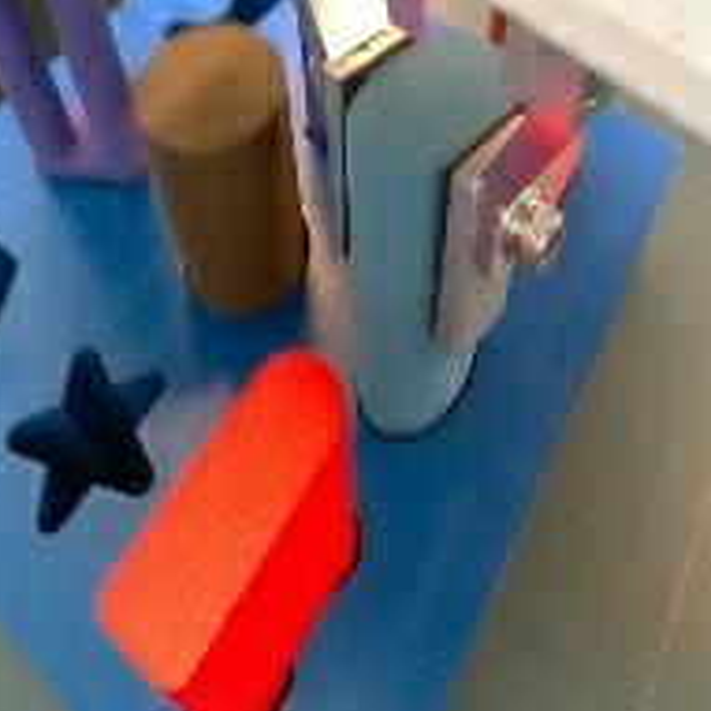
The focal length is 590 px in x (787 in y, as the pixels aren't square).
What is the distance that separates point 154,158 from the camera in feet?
0.508

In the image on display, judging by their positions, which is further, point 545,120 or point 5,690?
point 5,690

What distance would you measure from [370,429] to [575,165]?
0.353 feet

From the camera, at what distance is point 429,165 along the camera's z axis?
4.53 inches

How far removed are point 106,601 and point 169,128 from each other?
0.298 feet

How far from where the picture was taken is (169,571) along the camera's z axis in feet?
0.323

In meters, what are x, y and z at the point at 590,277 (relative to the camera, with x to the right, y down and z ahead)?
(0.077, -0.019, 0.189)

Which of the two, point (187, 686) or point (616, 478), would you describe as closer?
point (187, 686)

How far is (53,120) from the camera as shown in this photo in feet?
0.669

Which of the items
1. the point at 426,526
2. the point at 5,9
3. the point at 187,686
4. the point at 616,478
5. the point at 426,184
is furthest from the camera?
the point at 616,478

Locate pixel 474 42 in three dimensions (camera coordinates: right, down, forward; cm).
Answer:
(2.7, -5.3, 13.4)

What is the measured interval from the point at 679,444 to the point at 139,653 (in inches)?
7.85

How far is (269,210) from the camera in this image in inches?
6.55

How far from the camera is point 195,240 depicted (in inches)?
6.65

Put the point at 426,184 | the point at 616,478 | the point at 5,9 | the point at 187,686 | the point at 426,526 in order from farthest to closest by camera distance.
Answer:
the point at 616,478 → the point at 5,9 → the point at 426,526 → the point at 426,184 → the point at 187,686

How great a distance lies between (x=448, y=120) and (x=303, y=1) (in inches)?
1.38

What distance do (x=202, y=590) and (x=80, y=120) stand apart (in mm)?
171

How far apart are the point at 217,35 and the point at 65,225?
82 millimetres

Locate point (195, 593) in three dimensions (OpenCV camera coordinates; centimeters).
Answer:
(-2.7, 3.0, 9.7)

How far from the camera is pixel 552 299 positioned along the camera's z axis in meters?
0.185

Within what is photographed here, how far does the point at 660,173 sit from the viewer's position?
8.22 inches

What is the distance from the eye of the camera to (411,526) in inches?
6.06

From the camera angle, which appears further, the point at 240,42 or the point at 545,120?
the point at 240,42
